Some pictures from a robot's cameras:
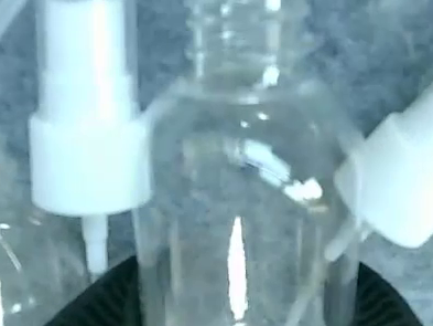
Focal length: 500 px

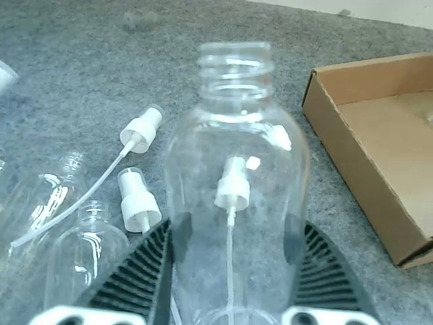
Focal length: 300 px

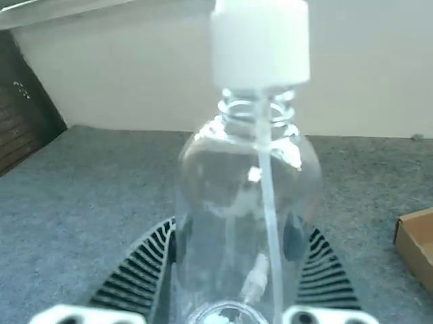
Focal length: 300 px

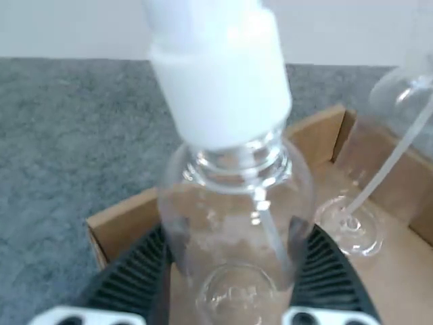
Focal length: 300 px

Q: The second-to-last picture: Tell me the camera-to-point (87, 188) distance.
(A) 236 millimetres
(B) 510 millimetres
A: (B)
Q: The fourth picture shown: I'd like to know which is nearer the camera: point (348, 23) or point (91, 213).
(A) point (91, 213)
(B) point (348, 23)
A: (A)
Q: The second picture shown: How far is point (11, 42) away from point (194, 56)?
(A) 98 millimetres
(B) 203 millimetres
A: (B)
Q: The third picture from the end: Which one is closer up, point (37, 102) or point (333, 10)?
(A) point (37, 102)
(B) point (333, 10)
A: (A)
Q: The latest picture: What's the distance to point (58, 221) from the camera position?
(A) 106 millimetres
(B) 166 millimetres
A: (B)
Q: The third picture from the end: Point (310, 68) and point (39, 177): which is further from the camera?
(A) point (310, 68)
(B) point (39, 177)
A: (A)
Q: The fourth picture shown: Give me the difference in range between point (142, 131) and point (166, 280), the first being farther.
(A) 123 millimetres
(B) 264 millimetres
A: (A)
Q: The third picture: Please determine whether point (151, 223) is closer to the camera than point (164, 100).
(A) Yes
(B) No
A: (A)
